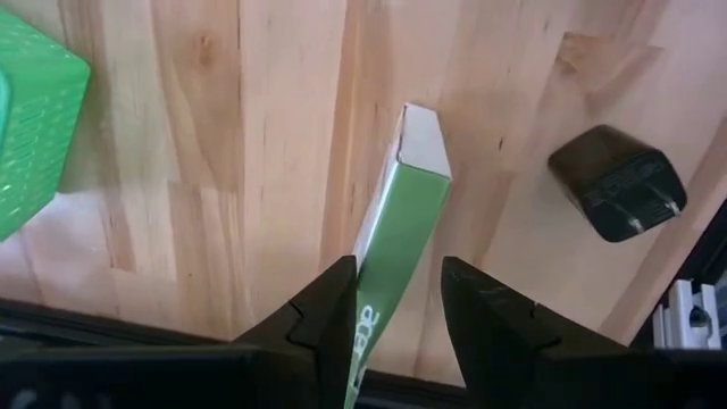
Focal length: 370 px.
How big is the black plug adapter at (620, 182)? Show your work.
Real span: about 4.9 cm
Endpoints: (586, 130), (651, 228)
Apparent span = sqrt((651 - 586)^2 + (228 - 130)^2) = 118 px
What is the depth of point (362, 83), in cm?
16.4
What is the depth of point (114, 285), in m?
0.24
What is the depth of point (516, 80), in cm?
15.7
